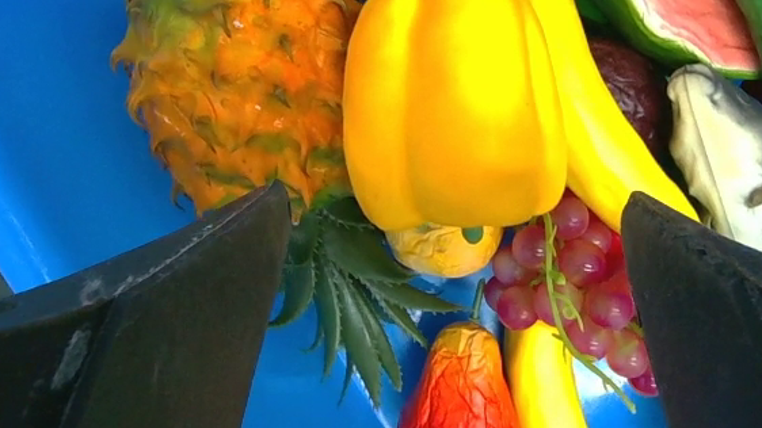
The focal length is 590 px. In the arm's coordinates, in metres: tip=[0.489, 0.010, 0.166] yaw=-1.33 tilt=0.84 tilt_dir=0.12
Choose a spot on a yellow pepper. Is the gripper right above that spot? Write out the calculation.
Yellow pepper: pixel (452, 110)
Spot straight below the gripper: (444, 191)
Offset right in the image ≈ 0.003 m
Offset up in the image ≈ 0.024 m
Image right, in the arm's axes = (cos(yaw), sin(yaw)) = (cos(-1.33), sin(-1.33)) = (0.238, -0.971)
Image up, in the arm's axes = (-sin(yaw), cos(yaw)) = (0.971, 0.238)
Move = offset right × image right + offset up × image up = 0.003 × (0.238, -0.971) + 0.024 × (0.971, 0.238) = (0.024, 0.003) m
Goal = tip + move = (0.489, 0.010) + (0.024, 0.003) = (0.513, 0.013) m
Length of the move = √(0.024² + 0.003²) = 0.024 m
Lined up (within 0.02 m)? 0.024 ≥ 0.02, so no
